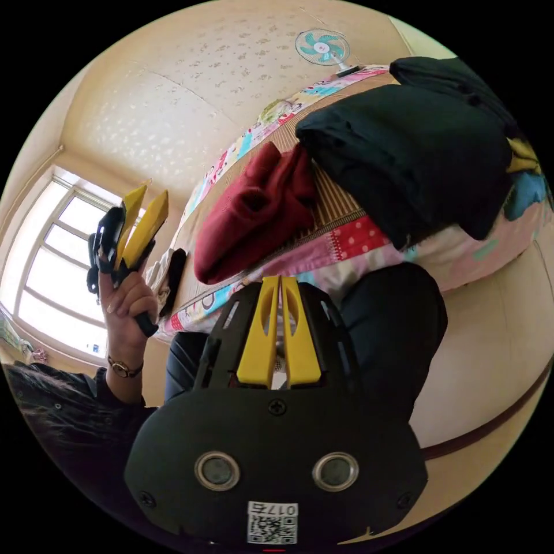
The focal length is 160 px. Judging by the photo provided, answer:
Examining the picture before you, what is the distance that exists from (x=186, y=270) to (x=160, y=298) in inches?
6.81

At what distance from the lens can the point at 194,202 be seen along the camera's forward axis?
4.074 ft

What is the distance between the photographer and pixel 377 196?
171 millimetres

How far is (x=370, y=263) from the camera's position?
7.63 inches

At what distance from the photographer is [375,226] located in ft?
0.617

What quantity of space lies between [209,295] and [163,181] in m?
2.118

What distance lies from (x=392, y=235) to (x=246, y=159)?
0.878m

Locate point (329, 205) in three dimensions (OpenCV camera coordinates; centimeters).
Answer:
(9.0, -12.9, 24.7)

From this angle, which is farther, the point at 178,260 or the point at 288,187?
the point at 178,260

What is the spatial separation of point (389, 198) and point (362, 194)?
0.043 metres

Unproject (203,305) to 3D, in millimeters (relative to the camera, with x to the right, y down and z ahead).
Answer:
(-197, 64, 413)

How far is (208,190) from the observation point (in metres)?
1.034

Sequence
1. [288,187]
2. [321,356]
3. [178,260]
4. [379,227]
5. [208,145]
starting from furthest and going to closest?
[208,145] → [178,260] → [288,187] → [379,227] → [321,356]

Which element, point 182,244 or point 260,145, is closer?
point 260,145

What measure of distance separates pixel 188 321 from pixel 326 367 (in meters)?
0.532

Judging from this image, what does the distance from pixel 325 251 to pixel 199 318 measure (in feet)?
1.260

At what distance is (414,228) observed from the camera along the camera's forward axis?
0.472ft

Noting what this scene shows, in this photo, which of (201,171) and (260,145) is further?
(201,171)

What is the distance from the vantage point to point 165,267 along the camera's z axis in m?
0.637

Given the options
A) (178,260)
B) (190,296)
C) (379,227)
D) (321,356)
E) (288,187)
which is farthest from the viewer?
(178,260)

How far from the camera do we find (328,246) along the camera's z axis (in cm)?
22.5

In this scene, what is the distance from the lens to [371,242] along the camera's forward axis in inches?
7.45

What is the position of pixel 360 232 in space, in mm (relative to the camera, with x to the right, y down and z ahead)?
(117, -68, 199)
